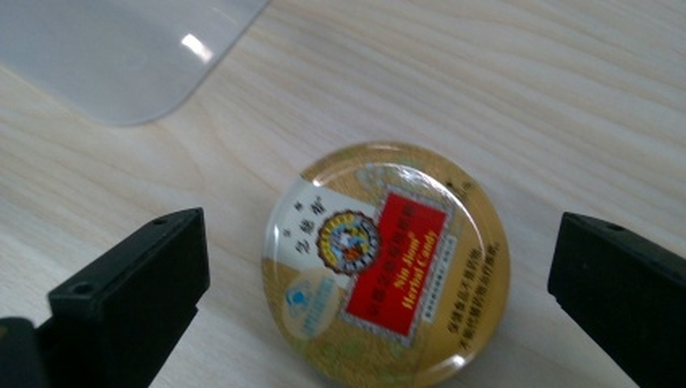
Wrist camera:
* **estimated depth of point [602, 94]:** 13.9 centimetres
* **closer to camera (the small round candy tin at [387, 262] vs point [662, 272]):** Point [662, 272]
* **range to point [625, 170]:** 13.1 centimetres
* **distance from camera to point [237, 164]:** 12.8 centimetres
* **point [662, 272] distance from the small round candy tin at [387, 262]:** 5.7 centimetres
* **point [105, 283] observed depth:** 5.5 centimetres
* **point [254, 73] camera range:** 13.7 centimetres
